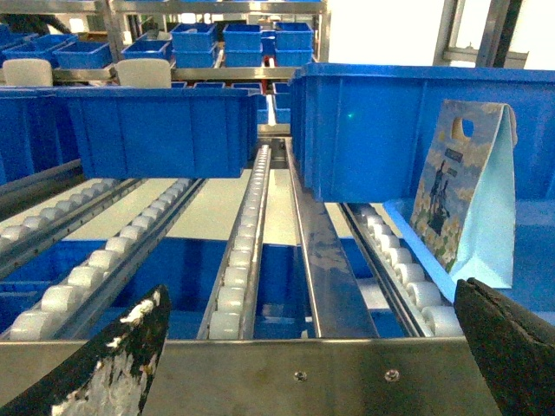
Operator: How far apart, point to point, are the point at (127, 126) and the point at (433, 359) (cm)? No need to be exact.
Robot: As the crow flies, the point at (127, 126) to the point at (433, 359) is 63 centimeters.
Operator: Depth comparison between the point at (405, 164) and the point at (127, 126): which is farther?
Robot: Between the point at (405, 164) and the point at (127, 126), the more distant from the lens is the point at (127, 126).
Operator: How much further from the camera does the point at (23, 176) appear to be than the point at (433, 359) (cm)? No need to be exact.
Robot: Along the optical axis, the point at (23, 176) lies beyond the point at (433, 359) by 39 centimeters.
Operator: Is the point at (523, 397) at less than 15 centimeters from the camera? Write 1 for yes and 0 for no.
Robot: 1
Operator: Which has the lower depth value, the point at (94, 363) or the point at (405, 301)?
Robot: Comparing the point at (94, 363) with the point at (405, 301), the nearer to the camera is the point at (94, 363).
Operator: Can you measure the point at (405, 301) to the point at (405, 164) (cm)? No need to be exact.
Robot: The straight-line distance between the point at (405, 301) and the point at (405, 164) is 21 centimeters.
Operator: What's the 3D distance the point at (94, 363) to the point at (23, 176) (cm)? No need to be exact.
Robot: The 3D distance between the point at (94, 363) and the point at (23, 176) comes to 68 centimeters.
